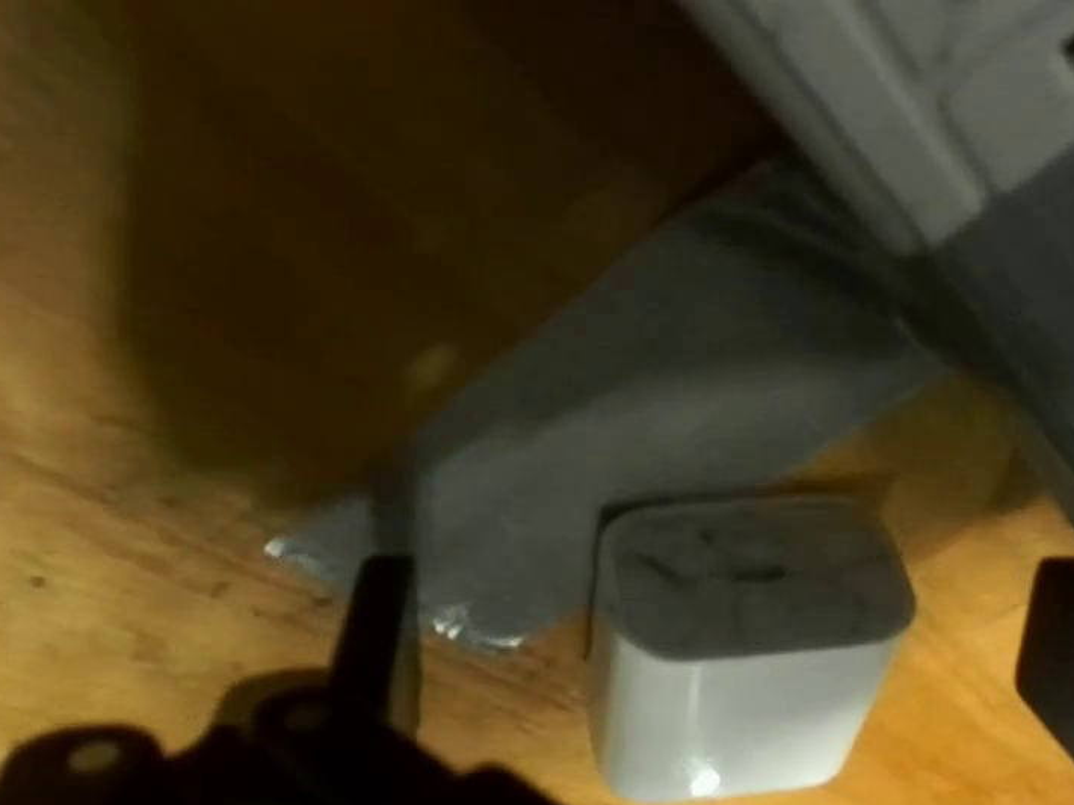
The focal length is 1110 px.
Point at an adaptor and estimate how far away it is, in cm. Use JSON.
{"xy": [733, 693], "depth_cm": 15.8}
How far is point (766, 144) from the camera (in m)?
0.124
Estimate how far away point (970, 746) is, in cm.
24.7
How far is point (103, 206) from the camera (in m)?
0.121
